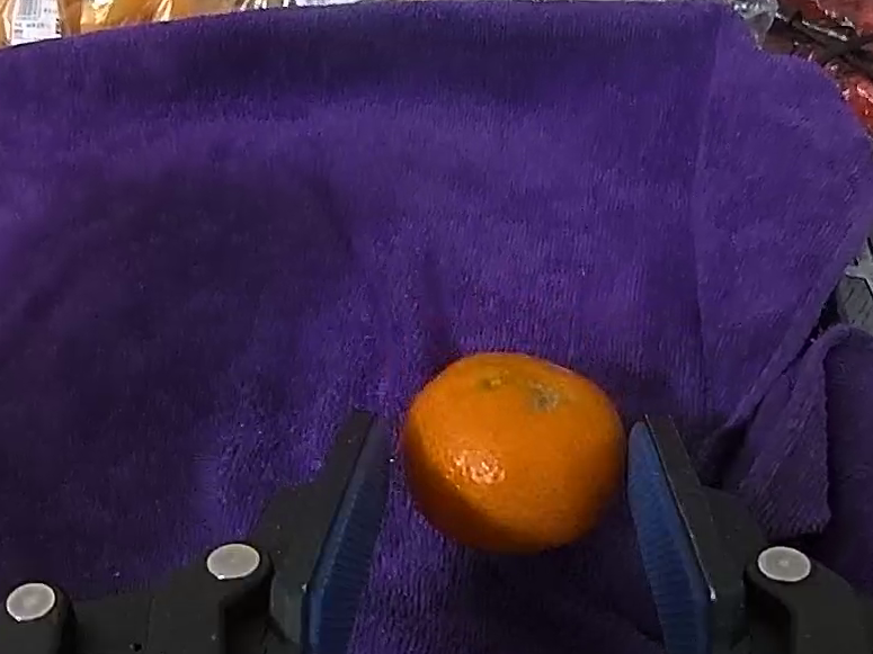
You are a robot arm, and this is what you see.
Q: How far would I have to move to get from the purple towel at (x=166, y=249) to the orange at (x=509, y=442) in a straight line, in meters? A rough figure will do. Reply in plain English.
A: Taking depth into account, the purple towel at (x=166, y=249) and the orange at (x=509, y=442) are 0.14 m apart.
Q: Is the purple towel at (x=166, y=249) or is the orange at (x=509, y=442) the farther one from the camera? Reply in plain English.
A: Of the purple towel at (x=166, y=249) and the orange at (x=509, y=442), the one with the larger depth is the purple towel.
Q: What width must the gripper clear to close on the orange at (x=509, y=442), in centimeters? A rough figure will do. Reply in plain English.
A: The orange at (x=509, y=442) has a width of 4 cm.
